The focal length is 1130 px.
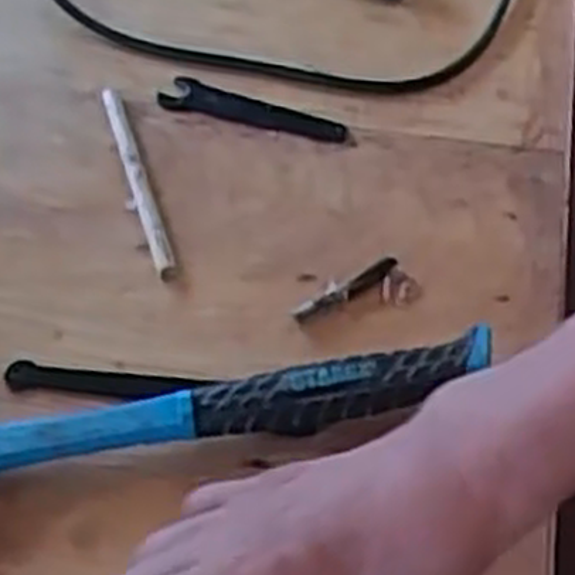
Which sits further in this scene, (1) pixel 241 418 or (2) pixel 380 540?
(1) pixel 241 418

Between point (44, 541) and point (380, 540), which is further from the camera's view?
point (44, 541)

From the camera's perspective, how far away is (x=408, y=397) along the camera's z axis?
0.514 m

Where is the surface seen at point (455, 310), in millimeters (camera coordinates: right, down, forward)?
(84, 12, 566)

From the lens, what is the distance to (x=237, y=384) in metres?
0.516

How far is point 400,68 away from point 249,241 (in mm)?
160

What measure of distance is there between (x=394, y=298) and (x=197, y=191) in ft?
0.420

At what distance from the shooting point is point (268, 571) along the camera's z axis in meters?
0.384

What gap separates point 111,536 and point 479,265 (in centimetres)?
22.6

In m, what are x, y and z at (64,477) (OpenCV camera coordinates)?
(-0.097, 0.083, 0.511)

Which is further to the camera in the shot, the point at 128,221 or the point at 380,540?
the point at 128,221

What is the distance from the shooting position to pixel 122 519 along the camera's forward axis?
499 millimetres

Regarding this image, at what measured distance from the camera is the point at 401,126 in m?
0.652

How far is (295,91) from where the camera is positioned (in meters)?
0.670

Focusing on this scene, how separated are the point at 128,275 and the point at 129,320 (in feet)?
0.095

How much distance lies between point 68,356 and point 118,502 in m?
0.086

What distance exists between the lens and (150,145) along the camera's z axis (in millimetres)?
642

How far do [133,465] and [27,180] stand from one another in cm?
19.6

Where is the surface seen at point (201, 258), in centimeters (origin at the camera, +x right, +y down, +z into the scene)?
(-4.4, -1.5, 59.2)

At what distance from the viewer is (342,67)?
0.681 m

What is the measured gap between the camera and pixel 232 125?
0.653 m

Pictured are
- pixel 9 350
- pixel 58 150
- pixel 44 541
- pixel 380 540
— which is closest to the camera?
pixel 380 540

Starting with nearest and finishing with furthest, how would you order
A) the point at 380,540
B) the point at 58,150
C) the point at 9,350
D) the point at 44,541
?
1. the point at 380,540
2. the point at 44,541
3. the point at 9,350
4. the point at 58,150
